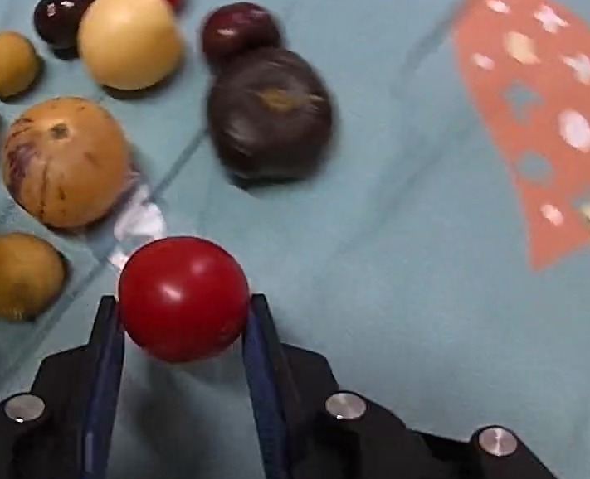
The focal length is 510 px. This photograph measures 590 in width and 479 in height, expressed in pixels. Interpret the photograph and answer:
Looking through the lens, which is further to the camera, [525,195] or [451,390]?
[525,195]

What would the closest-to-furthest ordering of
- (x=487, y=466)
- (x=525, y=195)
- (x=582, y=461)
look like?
(x=487, y=466) < (x=582, y=461) < (x=525, y=195)

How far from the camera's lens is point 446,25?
202mm

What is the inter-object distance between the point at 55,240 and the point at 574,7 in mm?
263

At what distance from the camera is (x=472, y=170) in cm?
17.7

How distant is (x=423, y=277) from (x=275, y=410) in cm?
8.9

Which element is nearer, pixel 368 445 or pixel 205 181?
pixel 368 445

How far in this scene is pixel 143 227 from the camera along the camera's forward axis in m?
0.160

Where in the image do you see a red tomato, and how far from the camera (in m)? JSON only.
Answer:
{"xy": [183, 299], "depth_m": 0.104}

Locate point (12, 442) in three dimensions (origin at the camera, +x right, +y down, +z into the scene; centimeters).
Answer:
(-4.1, 3.3, 6.5)

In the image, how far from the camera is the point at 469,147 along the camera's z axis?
0.180 meters

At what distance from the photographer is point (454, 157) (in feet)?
0.584

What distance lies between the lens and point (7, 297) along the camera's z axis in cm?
13.0

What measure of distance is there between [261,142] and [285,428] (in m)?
0.096

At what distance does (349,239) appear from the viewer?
6.46 inches

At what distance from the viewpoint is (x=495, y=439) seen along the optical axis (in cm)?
7.4

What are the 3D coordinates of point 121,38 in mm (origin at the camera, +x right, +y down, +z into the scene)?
(-58, -69, 158)

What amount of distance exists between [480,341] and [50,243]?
0.143m
